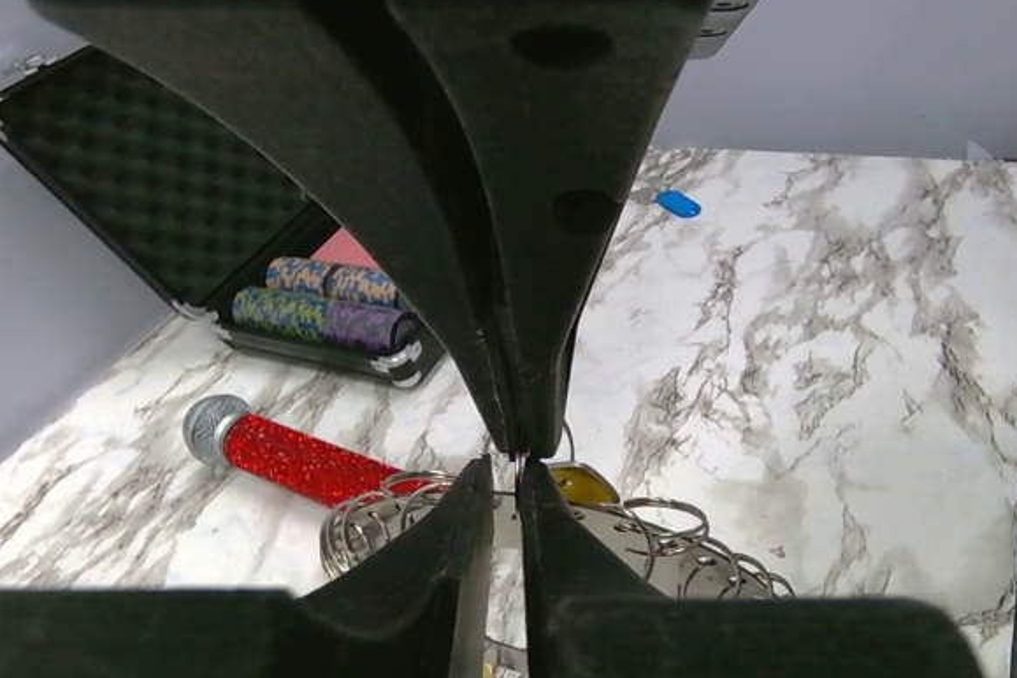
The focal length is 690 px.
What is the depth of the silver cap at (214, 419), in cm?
48.3
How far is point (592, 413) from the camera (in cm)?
46.4
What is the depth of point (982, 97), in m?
0.582
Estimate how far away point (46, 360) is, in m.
0.596
